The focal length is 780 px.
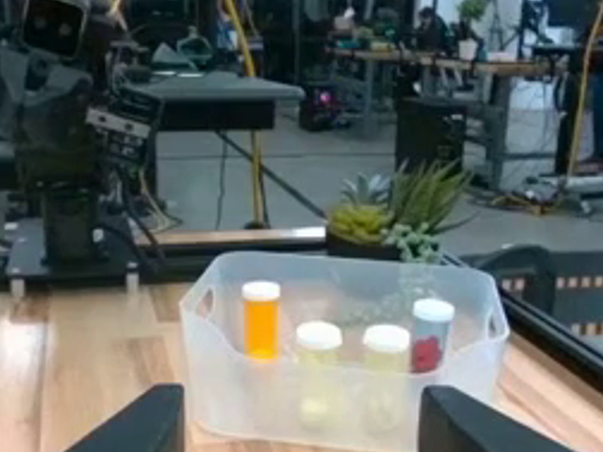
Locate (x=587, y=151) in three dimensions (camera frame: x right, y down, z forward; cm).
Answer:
(172.4, -44.1, 494.1)

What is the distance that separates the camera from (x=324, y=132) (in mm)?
5938

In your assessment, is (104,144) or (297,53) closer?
(104,144)

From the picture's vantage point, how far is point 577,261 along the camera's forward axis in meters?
3.764

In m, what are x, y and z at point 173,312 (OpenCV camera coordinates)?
(-0.116, 0.077, 0.690)

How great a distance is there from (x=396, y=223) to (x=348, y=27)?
497.7 centimetres

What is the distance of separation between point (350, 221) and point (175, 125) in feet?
1.744

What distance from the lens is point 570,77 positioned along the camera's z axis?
15.169ft

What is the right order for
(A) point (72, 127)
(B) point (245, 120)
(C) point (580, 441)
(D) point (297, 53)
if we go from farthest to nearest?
1. (D) point (297, 53)
2. (B) point (245, 120)
3. (A) point (72, 127)
4. (C) point (580, 441)

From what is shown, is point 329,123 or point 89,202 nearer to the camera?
point 89,202

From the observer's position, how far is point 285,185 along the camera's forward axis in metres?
4.790

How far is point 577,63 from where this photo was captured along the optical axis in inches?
177.86

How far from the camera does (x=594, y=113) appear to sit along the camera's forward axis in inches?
187.11

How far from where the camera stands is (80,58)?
57.9cm

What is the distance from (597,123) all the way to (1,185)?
14.021 ft

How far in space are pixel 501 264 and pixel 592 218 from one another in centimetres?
405.9

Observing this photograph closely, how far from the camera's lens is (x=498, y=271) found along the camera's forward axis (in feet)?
2.444

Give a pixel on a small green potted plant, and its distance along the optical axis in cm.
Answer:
[400,206], 74.1 cm
